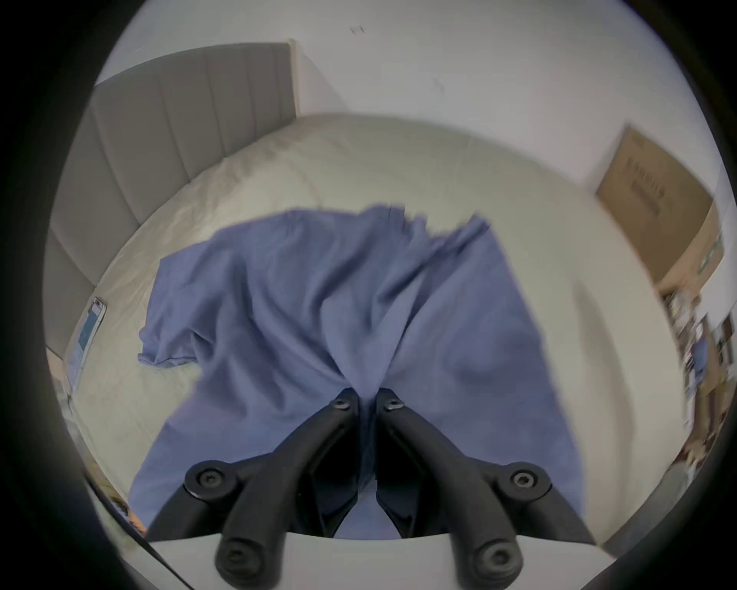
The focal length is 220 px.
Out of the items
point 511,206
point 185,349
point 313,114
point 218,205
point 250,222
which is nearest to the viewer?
point 185,349

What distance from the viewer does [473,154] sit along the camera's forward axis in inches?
19.77

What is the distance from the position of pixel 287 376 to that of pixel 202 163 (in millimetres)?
587

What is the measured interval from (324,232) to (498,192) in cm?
37.4

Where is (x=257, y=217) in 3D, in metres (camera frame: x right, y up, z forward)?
(-0.153, 0.109, 0.263)

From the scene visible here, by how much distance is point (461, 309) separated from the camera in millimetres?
184

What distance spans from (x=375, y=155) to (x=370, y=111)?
0.561 meters

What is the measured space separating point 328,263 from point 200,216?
265 mm

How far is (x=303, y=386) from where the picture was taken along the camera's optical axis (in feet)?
0.460

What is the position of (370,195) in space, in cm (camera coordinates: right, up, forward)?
(0.2, 14.7, 29.9)

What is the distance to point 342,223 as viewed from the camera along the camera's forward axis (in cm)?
22.8

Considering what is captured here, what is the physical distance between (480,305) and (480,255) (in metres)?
0.070

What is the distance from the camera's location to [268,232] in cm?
21.5

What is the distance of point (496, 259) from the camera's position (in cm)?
23.0

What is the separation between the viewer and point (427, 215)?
28.2 centimetres

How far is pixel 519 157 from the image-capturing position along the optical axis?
0.634 m

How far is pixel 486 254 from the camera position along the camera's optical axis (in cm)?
23.0

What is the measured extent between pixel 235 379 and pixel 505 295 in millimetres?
258

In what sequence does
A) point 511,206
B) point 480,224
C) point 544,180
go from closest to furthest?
point 480,224, point 511,206, point 544,180

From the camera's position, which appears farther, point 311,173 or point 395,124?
point 395,124

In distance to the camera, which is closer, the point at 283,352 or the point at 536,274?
the point at 283,352

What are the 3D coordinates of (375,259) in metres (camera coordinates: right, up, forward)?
(0.007, 0.035, 0.208)
